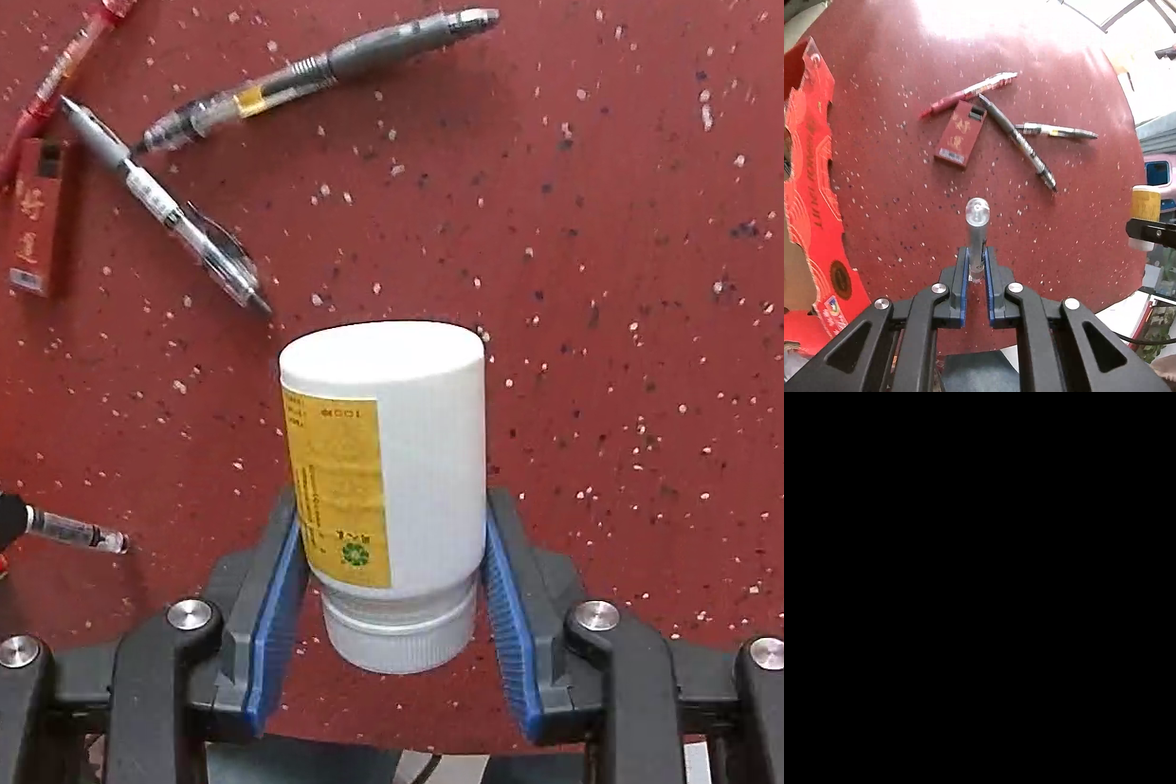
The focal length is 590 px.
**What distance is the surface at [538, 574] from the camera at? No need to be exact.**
Approximately 4 inches

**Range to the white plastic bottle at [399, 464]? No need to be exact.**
Approximately 3 inches

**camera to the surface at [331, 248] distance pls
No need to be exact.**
Approximately 7 inches

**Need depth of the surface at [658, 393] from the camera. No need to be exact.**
Approximately 7 inches

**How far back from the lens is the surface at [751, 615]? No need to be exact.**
Approximately 7 inches

